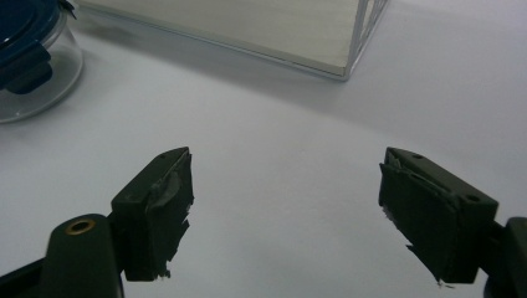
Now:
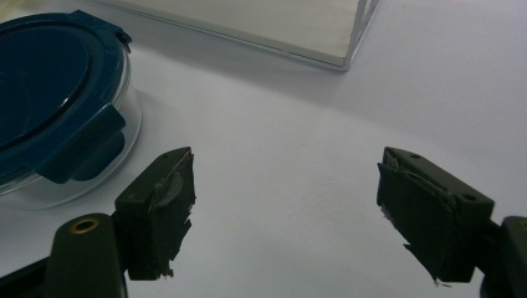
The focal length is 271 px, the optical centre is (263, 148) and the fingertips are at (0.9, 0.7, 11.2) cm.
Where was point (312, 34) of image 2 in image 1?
[314, 45]
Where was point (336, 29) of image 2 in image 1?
[337, 41]
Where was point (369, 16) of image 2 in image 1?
[370, 29]
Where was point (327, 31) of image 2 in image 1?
[329, 43]
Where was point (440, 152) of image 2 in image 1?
[439, 157]
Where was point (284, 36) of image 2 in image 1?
[287, 47]
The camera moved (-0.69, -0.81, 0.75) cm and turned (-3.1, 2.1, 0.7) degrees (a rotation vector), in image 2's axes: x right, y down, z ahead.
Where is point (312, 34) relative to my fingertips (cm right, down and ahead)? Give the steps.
In image 1: (314, 45)
Lens distortion: small
With the camera's turn undone = (314, 45) rotated by (3.1, -2.1, -0.7) degrees = (303, 28)
Shift in x = 303 - 312 = -9 px, too small to triangulate
Depth by eye ~ 25.1 cm
Right of the camera ~ 4.6 cm
Down from the camera ~ -10.7 cm
From the fingertips = (right, down, depth) - fingertips = (4.6, -10.7, 25.1) - (0.9, 0.7, 11.2) = (3.7, -11.4, 13.9) cm
Would closing now pinch that exact spot? no
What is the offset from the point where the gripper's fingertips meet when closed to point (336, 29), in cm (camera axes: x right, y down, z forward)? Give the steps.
In image 1: (337, 41)
Lens distortion: small
With the camera's turn undone = (337, 41) rotated by (3.1, -2.1, -0.7) degrees = (327, 24)
Shift in x = 327 - 336 = -9 px, too small to triangulate
Depth by eye ~ 25.2 cm
Right of the camera = (x - centre x) * depth / focal length = (336 - 263) * 25.2 / 271 = 6.8 cm
Down from the camera = (y - centre y) * depth / focal length = (29 - 148) * 25.2 / 271 = -11.1 cm
From the fingertips = (right, down, depth) - fingertips = (6.8, -11.1, 25.2) - (0.9, 0.7, 11.2) = (5.9, -11.8, 14.0) cm
Would closing now pinch that exact spot? no
